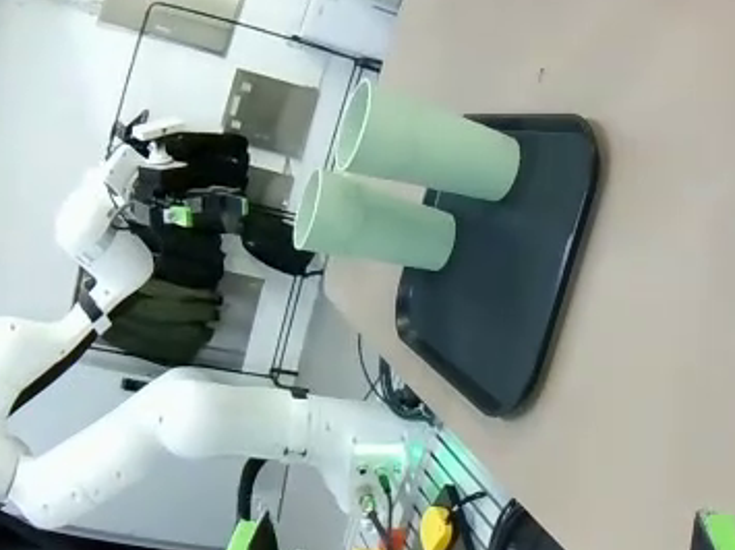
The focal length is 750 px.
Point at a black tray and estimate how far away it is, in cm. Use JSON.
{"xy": [479, 319], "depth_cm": 71.4}
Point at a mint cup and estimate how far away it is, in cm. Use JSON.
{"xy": [402, 139], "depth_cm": 63.4}
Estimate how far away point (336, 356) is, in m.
4.146
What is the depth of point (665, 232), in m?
0.496
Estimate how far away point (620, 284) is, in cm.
53.1
